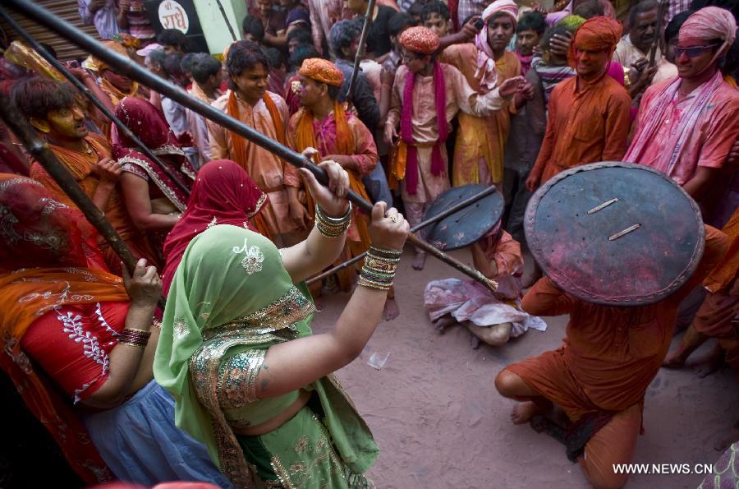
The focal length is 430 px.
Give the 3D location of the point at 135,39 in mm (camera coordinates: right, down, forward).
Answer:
(-3827, -3363, 7035)

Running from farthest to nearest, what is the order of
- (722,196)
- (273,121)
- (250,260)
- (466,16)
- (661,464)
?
(466,16)
(273,121)
(722,196)
(661,464)
(250,260)

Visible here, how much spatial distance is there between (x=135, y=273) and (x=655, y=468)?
3179 millimetres

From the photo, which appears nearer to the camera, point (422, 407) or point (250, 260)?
point (250, 260)

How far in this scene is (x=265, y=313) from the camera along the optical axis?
141 cm

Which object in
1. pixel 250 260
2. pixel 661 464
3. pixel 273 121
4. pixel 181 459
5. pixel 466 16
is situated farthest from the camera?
pixel 466 16

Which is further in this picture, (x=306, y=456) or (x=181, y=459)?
(x=181, y=459)

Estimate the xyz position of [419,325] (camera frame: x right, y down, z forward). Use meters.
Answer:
(0.49, 0.79, 4.21)

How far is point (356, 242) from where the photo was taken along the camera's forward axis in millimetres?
4410

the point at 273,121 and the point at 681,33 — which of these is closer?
the point at 681,33

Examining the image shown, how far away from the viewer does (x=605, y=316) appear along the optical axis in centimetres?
244

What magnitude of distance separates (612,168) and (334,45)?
373 centimetres

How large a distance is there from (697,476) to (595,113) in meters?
2.61

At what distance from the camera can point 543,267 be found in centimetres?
204

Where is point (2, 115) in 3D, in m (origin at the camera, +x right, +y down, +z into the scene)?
(-1.00, -0.35, 1.18)

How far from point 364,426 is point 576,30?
3.42 metres

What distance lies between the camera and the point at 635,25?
4.25 meters

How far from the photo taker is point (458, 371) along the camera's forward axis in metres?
3.62

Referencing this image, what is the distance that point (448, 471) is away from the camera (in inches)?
113

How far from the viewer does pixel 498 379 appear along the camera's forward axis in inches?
116

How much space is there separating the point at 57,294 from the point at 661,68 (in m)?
4.86

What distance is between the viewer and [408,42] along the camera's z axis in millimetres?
4176

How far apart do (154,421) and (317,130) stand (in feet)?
9.56
